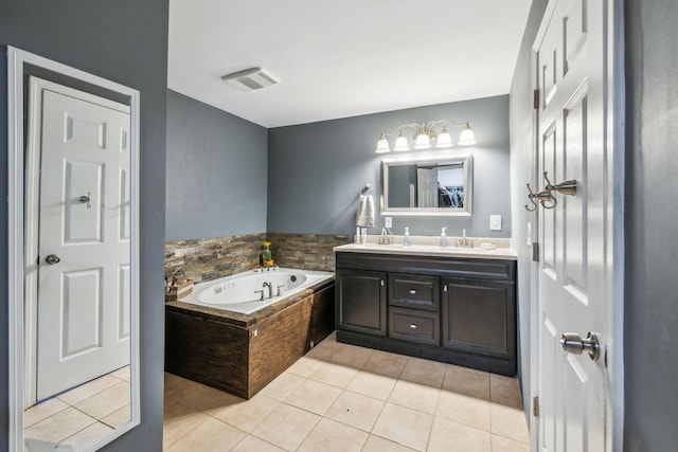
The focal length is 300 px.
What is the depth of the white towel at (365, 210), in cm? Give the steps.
Edge pixels: (366, 194), (365, 227)
Actual size ≈ 36.6 cm
Size in pixels = √((366 − 365)² + (227 − 194)²) = 33 px
Distance = focal length × actual size ÷ size in pixels = 300 × 36.6 ÷ 33 = 332.7 cm
